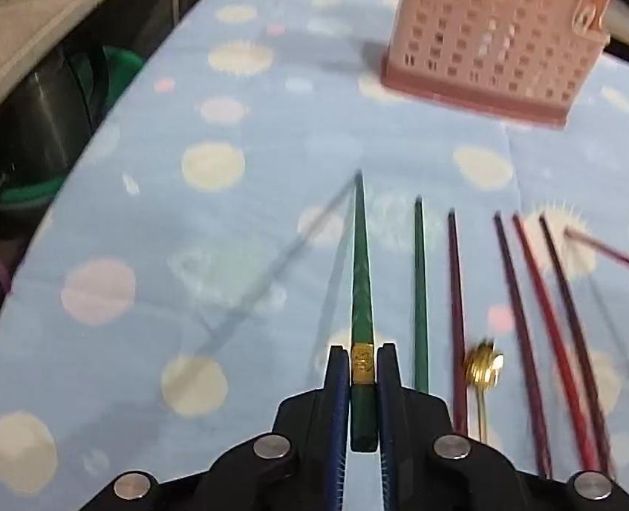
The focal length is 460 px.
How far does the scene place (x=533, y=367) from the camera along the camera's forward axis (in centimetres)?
24.1

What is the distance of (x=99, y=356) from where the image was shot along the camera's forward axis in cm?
22.8

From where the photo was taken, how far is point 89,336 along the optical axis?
233mm

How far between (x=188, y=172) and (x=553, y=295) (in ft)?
0.86

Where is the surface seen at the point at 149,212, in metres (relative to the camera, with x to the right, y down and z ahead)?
(-0.108, -0.027, 0.283)

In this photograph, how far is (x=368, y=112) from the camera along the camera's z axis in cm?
35.8

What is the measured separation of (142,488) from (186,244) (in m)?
0.22

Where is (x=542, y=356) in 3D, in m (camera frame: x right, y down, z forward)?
(0.137, 0.063, 0.249)

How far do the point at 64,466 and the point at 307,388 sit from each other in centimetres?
13.8

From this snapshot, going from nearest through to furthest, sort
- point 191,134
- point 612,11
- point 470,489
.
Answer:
point 470,489
point 191,134
point 612,11

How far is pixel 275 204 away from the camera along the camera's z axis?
295mm

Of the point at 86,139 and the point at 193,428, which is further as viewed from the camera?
the point at 86,139

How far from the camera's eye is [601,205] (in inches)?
12.72

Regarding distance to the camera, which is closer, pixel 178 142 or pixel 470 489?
pixel 470 489

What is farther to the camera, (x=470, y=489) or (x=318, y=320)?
(x=318, y=320)

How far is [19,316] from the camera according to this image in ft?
0.77

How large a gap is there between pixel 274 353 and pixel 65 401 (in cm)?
12.0

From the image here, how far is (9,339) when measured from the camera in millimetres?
225

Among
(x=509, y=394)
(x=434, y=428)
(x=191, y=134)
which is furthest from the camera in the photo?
(x=191, y=134)

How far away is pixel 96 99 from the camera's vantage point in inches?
23.93

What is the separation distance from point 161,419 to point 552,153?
36.2 cm

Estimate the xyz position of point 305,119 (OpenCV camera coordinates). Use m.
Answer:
(-0.008, -0.106, 0.346)

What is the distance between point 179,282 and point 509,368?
7.81 inches
